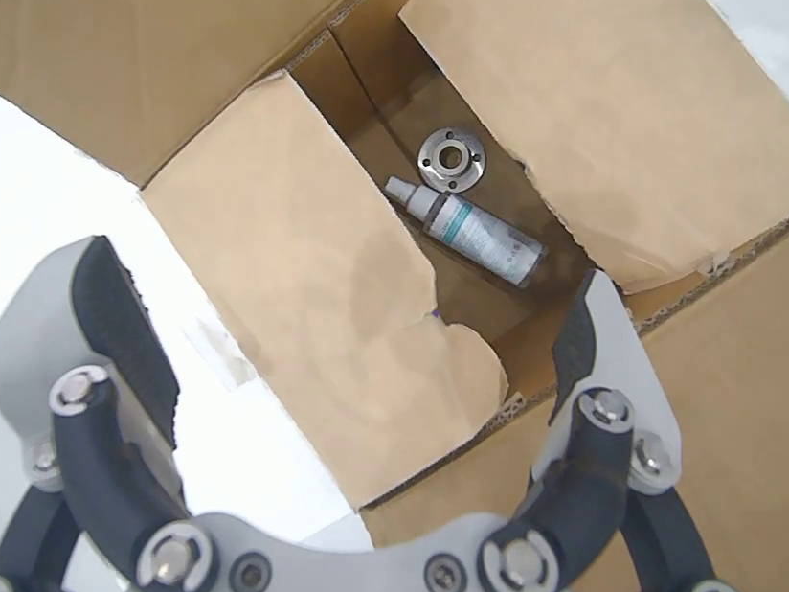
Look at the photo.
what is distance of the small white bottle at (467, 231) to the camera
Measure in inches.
14.2 inches
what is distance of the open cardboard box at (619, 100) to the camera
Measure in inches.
9.4 inches
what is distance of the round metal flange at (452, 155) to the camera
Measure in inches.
15.6 inches
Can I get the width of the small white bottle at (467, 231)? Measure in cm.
4.0 centimetres
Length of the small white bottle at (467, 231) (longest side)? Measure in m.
0.138 metres
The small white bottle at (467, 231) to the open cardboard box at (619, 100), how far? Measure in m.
0.148 metres
